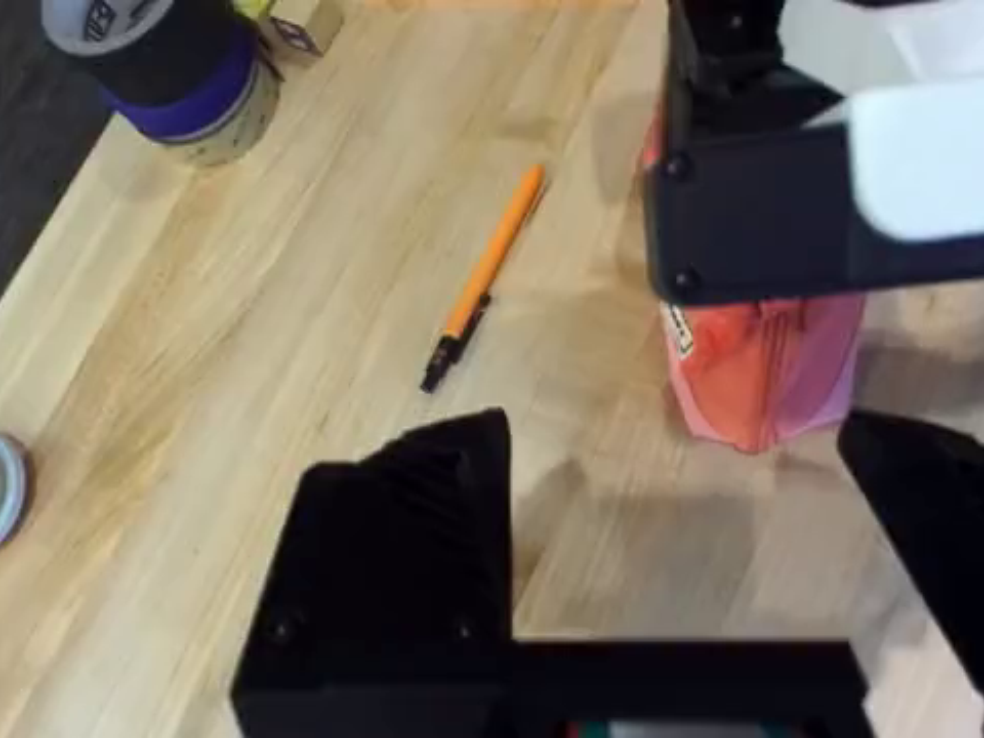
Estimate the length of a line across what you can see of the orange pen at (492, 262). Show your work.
True span ≈ 14.3 cm
Opposite edges: (426, 389), (543, 168)
Span in pixels = sqrt((543 - 426)^2 + (389 - 168)^2) = 250 px
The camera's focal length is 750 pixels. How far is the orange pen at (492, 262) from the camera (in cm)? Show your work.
Distance from the camera = focal length * true span / span in pixels = 750 * 14.3 / 250 = 42.9 cm
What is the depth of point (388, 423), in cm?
41.7
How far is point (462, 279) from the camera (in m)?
0.429
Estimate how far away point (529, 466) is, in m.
0.392
